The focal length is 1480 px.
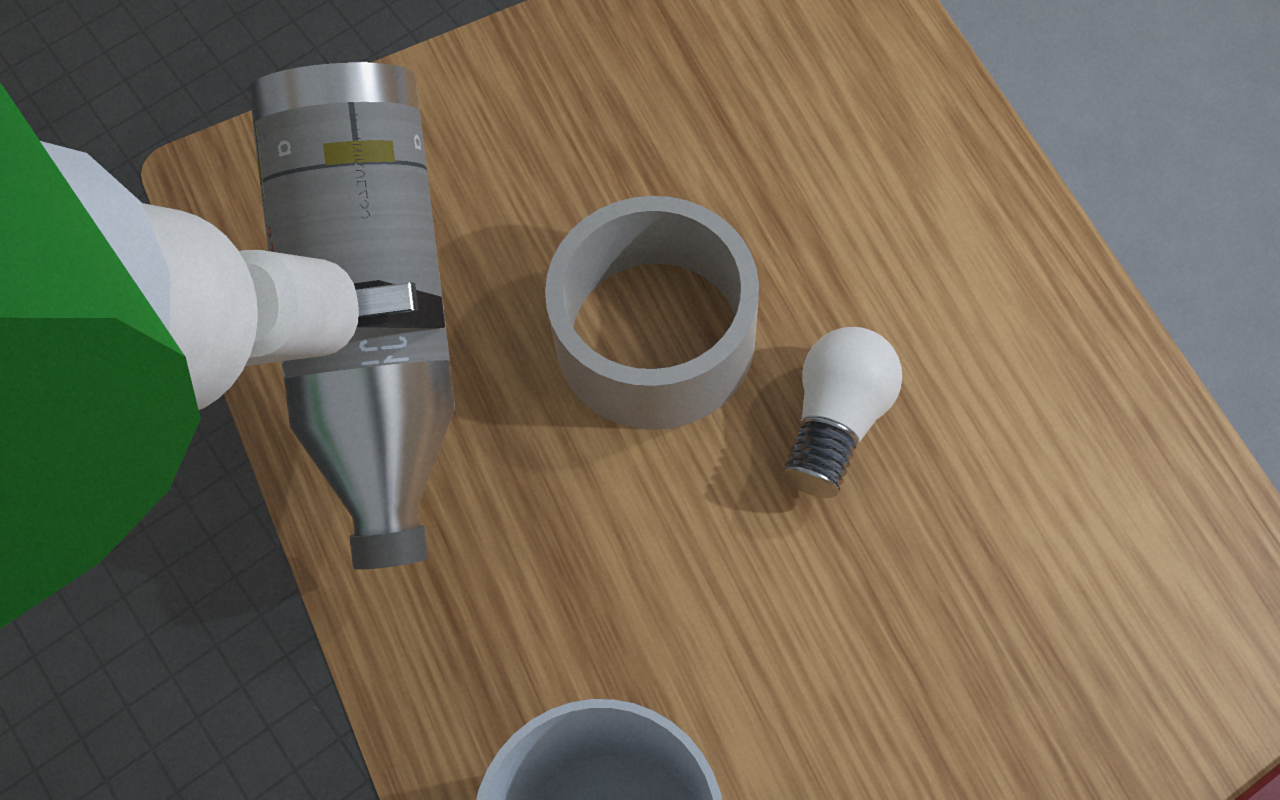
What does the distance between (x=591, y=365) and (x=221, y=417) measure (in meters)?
0.18

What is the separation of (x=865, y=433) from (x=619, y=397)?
106mm

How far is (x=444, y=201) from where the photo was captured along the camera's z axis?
70.6 cm

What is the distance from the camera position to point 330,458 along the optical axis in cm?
57.0

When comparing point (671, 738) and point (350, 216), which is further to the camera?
point (350, 216)

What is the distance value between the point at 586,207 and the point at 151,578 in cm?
25.9

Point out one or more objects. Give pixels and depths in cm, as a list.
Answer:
- bottle (373, 228): 56.1 cm
- bulb (840, 405): 61.7 cm

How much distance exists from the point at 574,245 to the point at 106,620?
10.10 inches

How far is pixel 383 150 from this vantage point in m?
0.56

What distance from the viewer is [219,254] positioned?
41.7cm

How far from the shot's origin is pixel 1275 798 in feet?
1.86

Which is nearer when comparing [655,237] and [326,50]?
[655,237]

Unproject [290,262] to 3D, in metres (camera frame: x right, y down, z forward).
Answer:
(-0.105, -0.041, 0.442)

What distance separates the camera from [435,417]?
1.889 feet

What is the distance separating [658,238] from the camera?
66.5 centimetres

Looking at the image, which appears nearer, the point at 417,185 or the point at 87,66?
the point at 417,185

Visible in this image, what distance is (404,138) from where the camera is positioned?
1.881ft

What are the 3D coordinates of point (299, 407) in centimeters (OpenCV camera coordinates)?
(-13.1, 0.3, 56.9)
